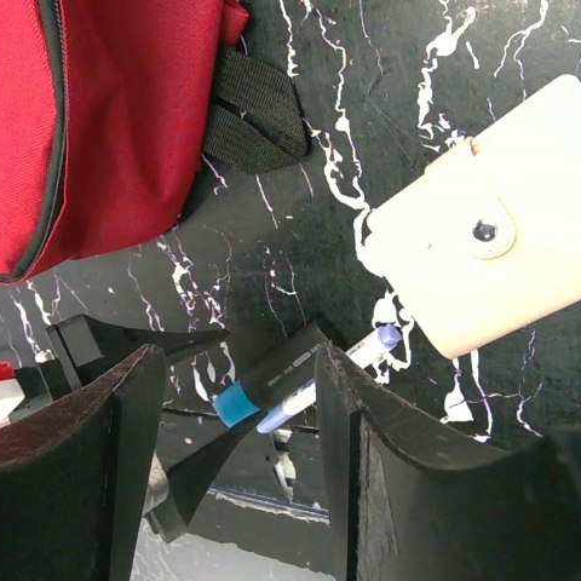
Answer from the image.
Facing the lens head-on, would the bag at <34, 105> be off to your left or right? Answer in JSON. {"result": "right"}
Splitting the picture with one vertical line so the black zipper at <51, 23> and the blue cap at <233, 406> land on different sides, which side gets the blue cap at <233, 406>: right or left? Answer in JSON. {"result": "right"}
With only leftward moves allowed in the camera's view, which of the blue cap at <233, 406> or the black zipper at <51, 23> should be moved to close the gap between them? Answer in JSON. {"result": "the blue cap"}
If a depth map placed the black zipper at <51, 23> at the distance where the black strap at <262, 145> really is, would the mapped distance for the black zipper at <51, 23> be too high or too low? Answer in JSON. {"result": "too high"}
